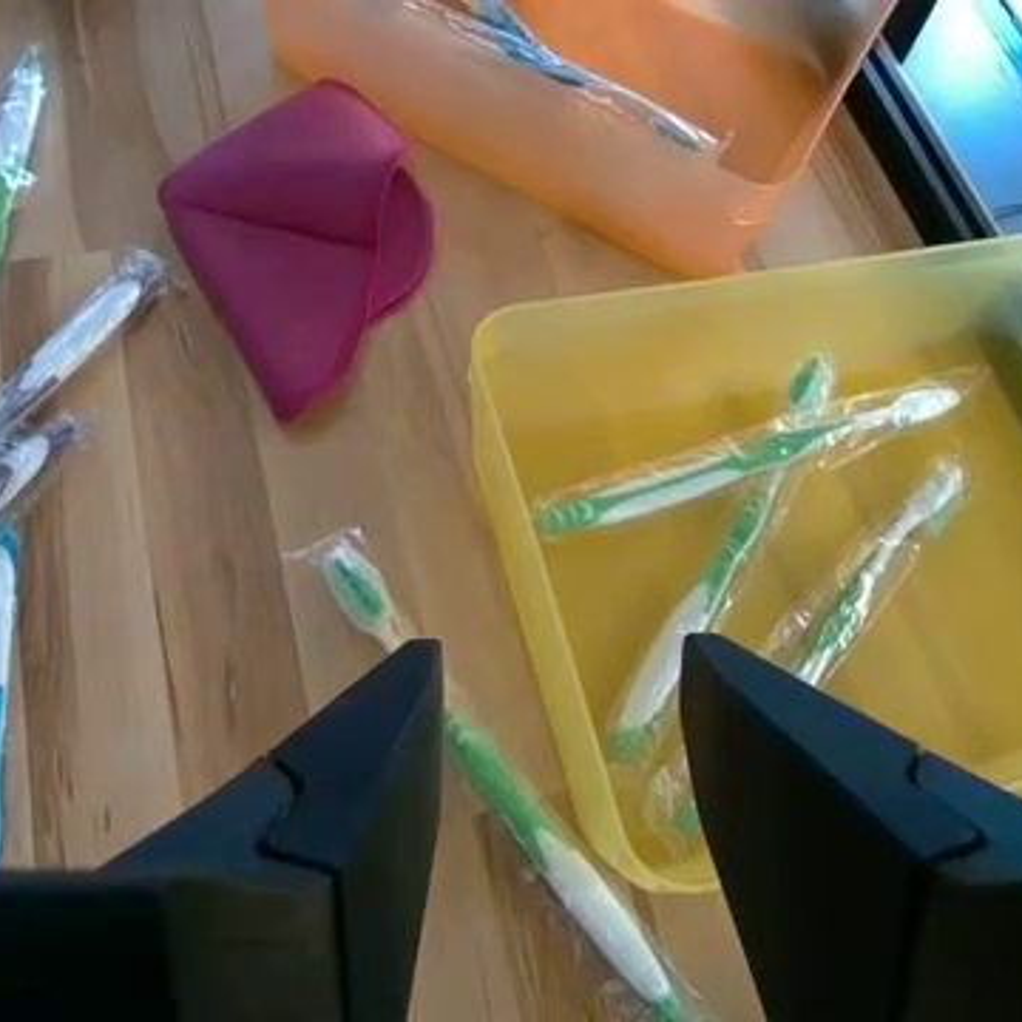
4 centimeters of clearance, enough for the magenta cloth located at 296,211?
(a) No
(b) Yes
a
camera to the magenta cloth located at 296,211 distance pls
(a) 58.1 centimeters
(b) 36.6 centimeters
b
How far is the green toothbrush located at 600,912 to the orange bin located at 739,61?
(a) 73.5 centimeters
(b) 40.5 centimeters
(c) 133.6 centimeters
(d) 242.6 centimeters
b
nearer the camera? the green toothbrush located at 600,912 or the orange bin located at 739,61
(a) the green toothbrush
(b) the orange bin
a
